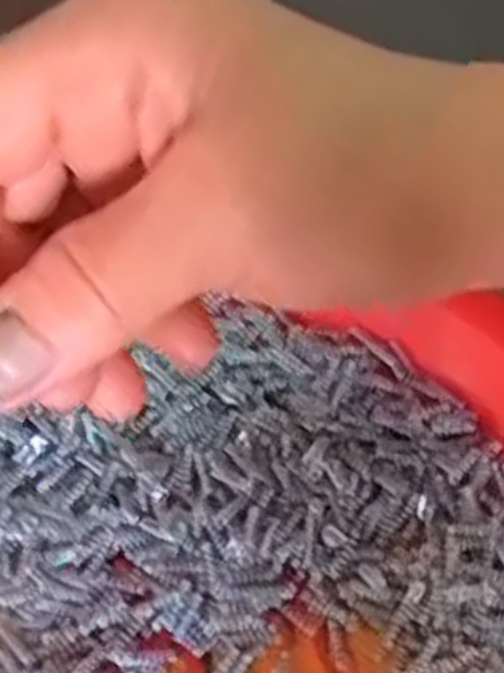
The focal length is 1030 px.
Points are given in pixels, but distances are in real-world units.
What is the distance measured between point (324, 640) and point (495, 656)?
39mm

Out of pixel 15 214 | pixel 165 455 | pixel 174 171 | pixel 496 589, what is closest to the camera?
pixel 174 171

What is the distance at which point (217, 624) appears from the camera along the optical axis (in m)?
0.243

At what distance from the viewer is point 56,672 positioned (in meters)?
0.241

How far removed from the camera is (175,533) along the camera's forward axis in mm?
253

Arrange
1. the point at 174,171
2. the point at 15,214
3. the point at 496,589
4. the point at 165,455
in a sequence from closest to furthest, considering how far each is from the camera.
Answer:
the point at 174,171 < the point at 15,214 < the point at 496,589 < the point at 165,455

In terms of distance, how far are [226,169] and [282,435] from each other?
4.25 inches

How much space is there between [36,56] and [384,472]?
5.35 inches

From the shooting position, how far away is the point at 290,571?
9.76 inches

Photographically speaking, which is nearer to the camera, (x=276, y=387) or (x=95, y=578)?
(x=95, y=578)

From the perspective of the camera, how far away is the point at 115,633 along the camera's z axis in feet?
0.802

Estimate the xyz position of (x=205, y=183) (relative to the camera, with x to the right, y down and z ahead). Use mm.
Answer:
(-8, -26, 174)

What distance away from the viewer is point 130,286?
0.185m

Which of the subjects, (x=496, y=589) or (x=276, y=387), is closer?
(x=496, y=589)

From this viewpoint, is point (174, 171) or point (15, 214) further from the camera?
point (15, 214)

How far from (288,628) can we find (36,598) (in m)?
0.059

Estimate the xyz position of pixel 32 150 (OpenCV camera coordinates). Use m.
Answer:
(-0.039, -0.034, 0.187)

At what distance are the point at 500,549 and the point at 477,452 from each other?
2.5 centimetres

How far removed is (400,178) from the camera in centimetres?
19.0

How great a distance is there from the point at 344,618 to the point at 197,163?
0.121 meters

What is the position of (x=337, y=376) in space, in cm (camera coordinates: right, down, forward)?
(2.3, 1.1, 27.6)

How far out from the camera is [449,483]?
0.255 m

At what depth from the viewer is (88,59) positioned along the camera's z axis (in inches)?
6.91
